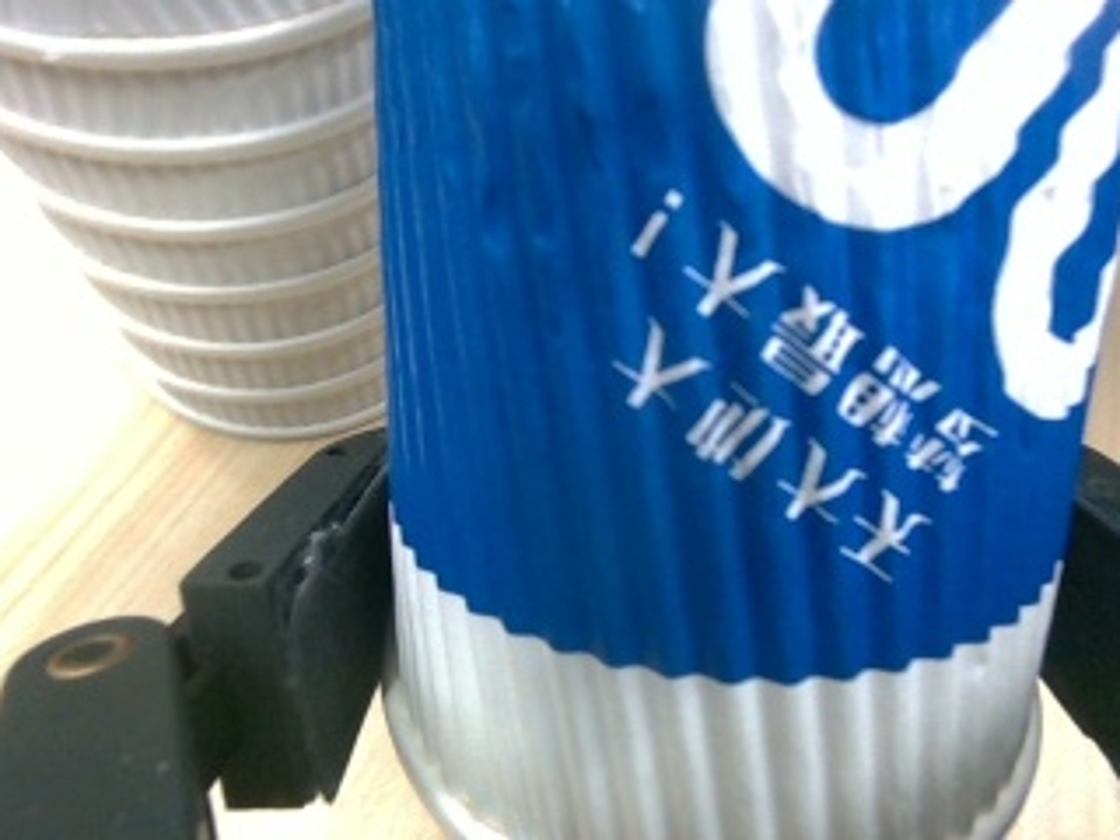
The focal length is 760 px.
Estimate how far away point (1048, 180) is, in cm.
4.6
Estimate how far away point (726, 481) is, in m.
0.048
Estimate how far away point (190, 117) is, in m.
0.103
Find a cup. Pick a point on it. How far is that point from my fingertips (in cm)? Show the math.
Where the fingertips would meet: at (692, 463), depth ~ 11.2 cm
Cup: at (754, 208), depth ~ 4.3 cm
Forward = object depth - fingertip depth = 4.3 - 11.2 = -6.9 cm
Right of the fingertips ~ -0.3 cm
Down from the fingertips ~ -1.9 cm
Distance = sqrt(forward**2 + right**2 + down**2) = sqrt((-6.9)**2 + (-0.3)**2 + (-1.9)**2) = 7.2 cm
